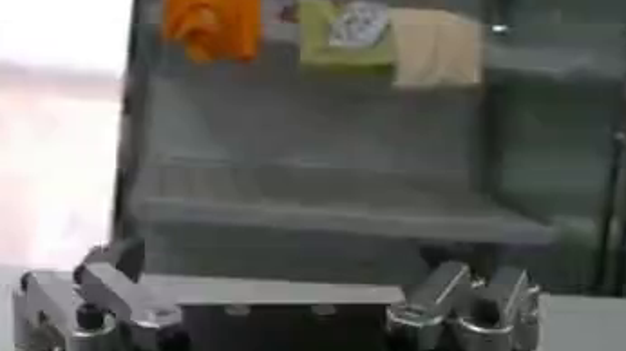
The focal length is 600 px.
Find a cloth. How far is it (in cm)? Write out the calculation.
Location: (435, 35)
Endpoints: (436, 9), (436, 87)
Apparent size = 87 - 9 = 78 px
True size: about 15.6 cm
Distance from the camera = focal length * true size / apparent size = 600 * 15.6 / 78 = 120.0 cm
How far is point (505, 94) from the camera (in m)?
1.53
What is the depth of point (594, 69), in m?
1.22
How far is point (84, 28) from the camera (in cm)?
166.6
